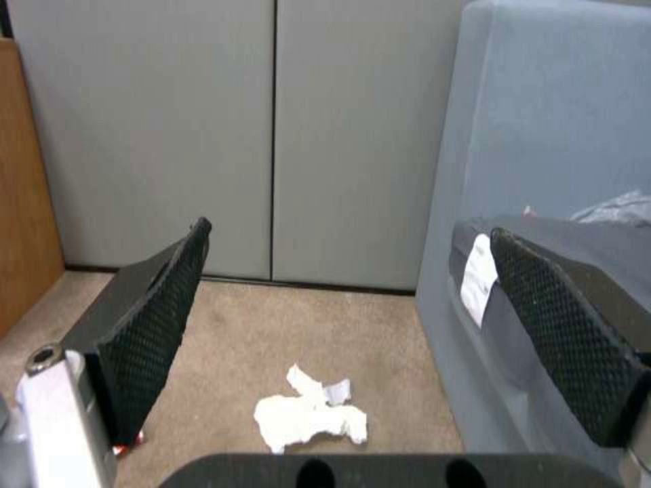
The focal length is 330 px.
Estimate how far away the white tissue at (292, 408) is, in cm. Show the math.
Actual size ≈ 16.6 cm
Edge pixels: (254, 413), (343, 402)
Size in the image = √((343 - 254)² + (413 - 402)²) = 90 px
Distance from the camera = focal length · actual size / size in the image = 330 · 16.6 / 90 = 60.9 cm
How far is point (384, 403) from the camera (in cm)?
65.1
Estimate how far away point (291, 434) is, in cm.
56.5
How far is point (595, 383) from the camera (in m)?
0.078
